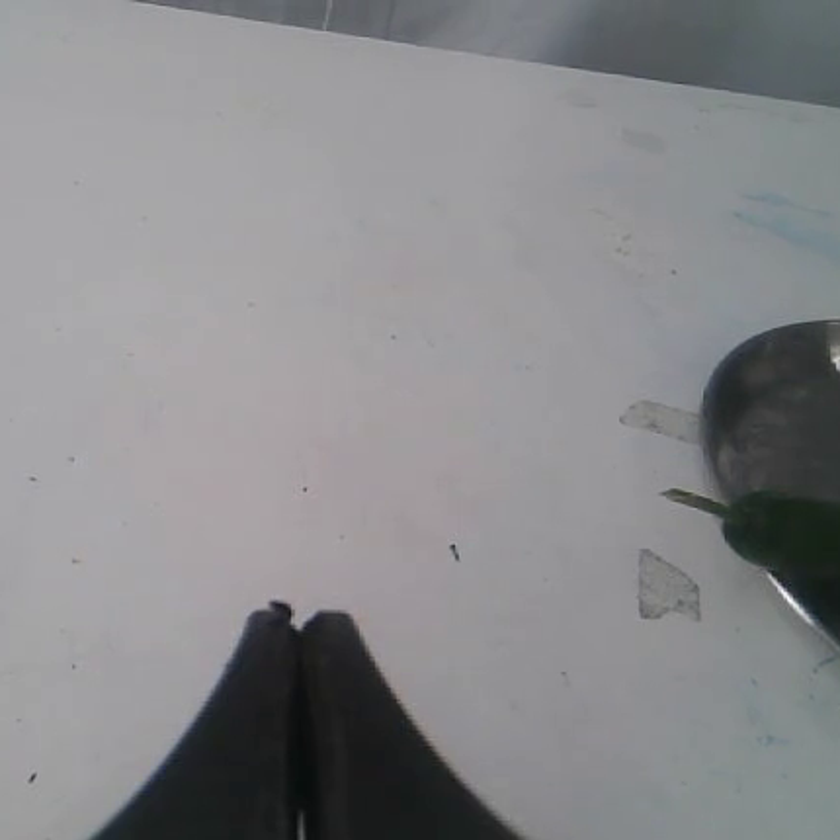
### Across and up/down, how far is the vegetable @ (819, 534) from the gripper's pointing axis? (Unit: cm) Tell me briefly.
Move 18.2 centimeters right and 8.1 centimeters down.

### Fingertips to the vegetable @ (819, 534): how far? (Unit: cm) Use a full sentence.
The vegetable @ (819, 534) is located 28.2 centimeters from the end effector's fingertips.

